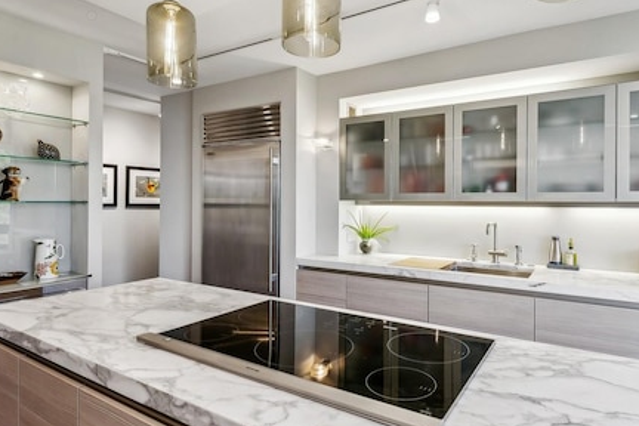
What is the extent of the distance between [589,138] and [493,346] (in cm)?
187

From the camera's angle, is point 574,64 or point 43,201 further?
point 43,201

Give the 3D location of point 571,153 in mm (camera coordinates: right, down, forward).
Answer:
(1622, -385, 2469)

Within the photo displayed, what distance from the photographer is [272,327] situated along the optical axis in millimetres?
1489

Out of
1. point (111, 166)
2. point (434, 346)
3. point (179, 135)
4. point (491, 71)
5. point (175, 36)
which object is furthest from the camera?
point (111, 166)

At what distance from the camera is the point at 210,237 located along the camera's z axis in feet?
13.1

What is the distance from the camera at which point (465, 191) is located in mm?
2878

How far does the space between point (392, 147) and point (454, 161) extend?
52 cm

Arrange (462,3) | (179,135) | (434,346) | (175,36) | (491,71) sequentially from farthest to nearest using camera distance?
1. (179,135)
2. (491,71)
3. (462,3)
4. (175,36)
5. (434,346)

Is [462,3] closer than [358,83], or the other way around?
[462,3]

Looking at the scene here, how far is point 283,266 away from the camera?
3487 mm

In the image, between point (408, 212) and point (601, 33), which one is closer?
point (601, 33)

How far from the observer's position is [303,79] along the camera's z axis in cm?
348

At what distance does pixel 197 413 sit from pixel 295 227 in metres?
2.49

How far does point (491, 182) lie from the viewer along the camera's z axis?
109 inches

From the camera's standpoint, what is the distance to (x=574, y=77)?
2658mm

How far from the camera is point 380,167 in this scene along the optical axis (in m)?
3.31

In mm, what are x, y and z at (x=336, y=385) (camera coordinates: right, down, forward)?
(46, 406, 992)

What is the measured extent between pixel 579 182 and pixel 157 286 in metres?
2.52

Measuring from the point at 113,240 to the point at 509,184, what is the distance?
473 centimetres

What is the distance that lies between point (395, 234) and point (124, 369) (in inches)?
106

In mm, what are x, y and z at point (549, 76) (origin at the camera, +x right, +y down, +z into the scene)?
(1601, -950, 2662)

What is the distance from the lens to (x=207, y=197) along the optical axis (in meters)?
4.01
